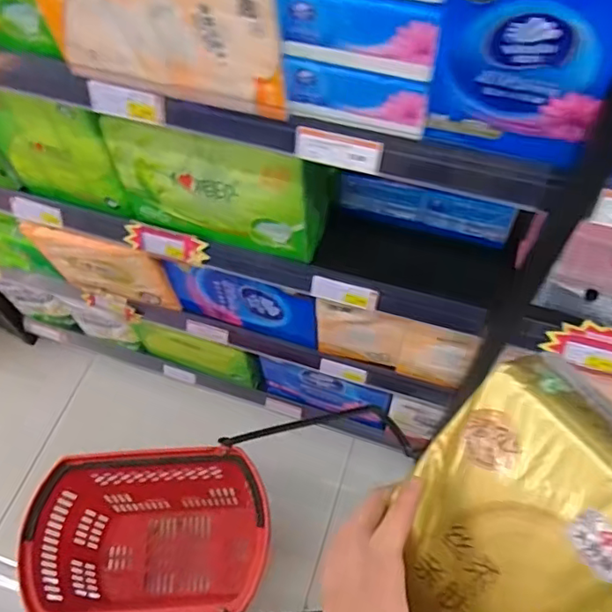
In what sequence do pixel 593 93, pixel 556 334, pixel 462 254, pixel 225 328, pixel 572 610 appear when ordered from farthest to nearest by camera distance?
pixel 225 328 > pixel 462 254 > pixel 556 334 > pixel 593 93 > pixel 572 610

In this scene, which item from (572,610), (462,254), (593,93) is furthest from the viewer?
(462,254)

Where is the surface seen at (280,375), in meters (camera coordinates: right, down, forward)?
(-0.062, 0.170, 1.402)

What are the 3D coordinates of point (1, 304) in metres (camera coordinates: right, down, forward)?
(-0.804, -0.005, 1.510)

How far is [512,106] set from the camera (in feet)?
1.78

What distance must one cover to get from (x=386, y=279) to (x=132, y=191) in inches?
18.59

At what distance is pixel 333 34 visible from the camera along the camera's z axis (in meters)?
0.55

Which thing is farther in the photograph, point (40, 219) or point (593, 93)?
point (40, 219)

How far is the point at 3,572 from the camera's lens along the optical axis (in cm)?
146.5

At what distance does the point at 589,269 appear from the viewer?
31.87 inches

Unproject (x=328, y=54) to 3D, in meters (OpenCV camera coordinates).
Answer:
(0.022, -0.248, 0.566)

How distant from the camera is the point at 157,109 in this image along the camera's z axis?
697mm

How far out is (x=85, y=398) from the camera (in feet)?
5.42

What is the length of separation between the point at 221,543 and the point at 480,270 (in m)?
0.88

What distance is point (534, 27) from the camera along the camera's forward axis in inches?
18.29

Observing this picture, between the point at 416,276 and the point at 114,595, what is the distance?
3.265 feet

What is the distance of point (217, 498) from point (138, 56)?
40.42 inches

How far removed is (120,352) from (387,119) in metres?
1.14

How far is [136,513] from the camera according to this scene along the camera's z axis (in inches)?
52.56

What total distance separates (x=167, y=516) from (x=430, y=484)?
44.07 inches

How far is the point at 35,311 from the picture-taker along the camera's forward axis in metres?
1.54

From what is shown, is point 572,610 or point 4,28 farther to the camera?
point 4,28
